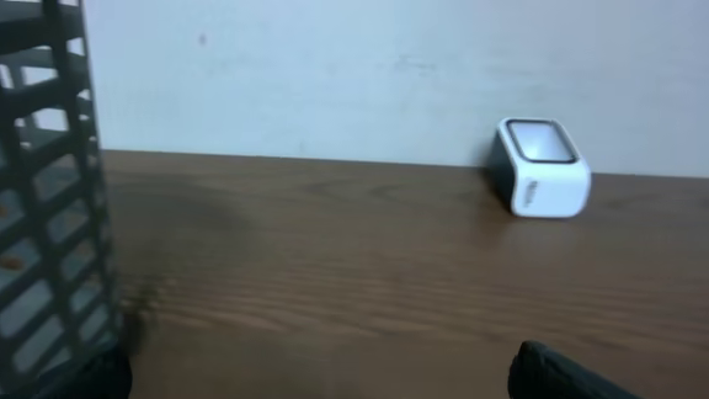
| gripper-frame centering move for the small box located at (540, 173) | Right: 24.9 cm, down: 7.4 cm |
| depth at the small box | 44.4 cm |
